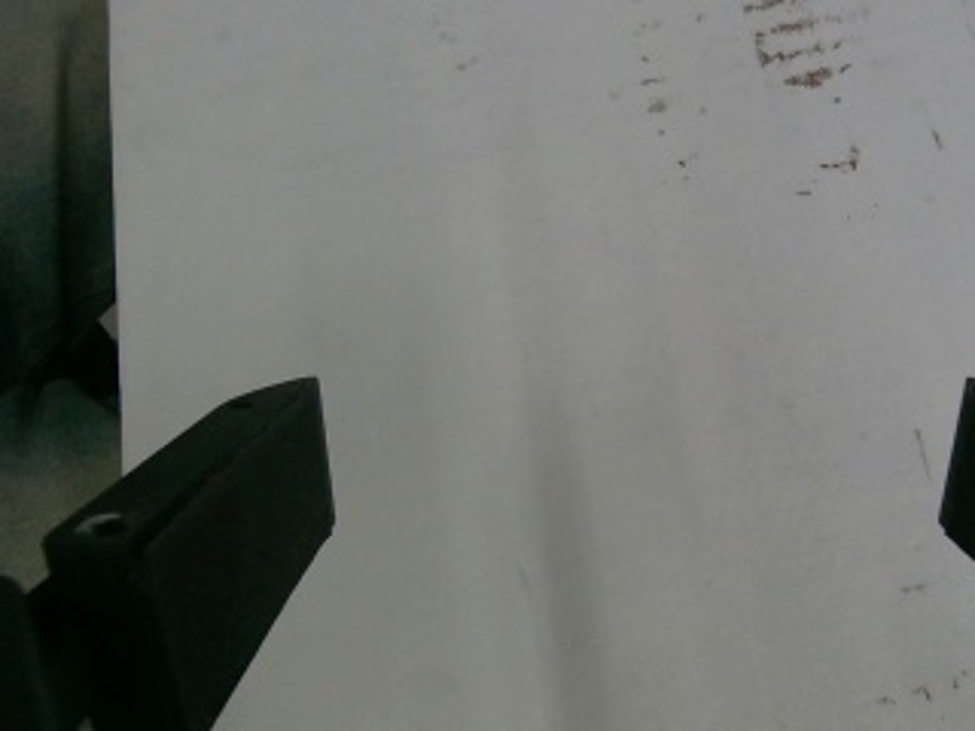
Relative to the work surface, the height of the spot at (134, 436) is 0.0 cm.
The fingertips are 9.0 cm off the work surface.
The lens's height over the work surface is 20.1 cm.
